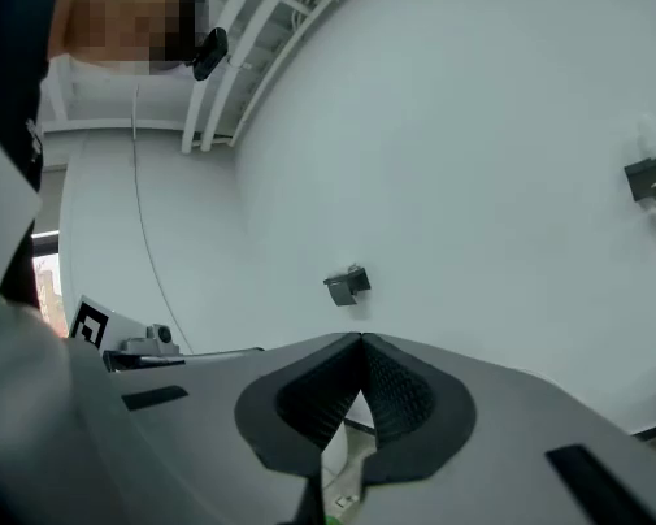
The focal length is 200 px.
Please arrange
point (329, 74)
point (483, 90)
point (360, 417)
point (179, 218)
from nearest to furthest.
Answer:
1. point (483, 90)
2. point (329, 74)
3. point (360, 417)
4. point (179, 218)

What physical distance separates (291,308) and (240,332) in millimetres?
540

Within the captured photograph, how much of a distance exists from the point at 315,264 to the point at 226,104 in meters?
1.840

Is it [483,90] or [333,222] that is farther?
[333,222]

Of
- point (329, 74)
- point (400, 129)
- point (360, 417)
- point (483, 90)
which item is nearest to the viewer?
point (483, 90)

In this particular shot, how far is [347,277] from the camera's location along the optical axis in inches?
31.37

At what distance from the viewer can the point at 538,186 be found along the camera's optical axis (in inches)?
12.32

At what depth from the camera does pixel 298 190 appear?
3.505 feet

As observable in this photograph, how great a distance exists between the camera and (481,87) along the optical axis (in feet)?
1.085

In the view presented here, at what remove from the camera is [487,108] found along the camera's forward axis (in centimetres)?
34.3

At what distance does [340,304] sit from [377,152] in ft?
2.132

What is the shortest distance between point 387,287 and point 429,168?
479 mm

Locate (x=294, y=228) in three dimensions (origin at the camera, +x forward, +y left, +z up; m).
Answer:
(1.164, 0.203, 0.202)

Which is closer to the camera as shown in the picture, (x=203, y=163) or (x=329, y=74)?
(x=329, y=74)

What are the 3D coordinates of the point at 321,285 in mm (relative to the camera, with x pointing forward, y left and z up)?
(1084, 36, -124)

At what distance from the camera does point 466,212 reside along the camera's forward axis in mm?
482

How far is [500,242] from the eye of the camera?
0.429m

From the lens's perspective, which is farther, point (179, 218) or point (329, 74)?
point (179, 218)

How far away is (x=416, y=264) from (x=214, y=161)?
2.035m

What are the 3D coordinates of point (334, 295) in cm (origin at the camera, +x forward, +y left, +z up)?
(87.4, -2.7, -14.7)

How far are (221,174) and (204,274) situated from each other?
0.958 m

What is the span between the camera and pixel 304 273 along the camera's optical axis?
3.863 feet

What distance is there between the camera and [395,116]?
56.2 centimetres
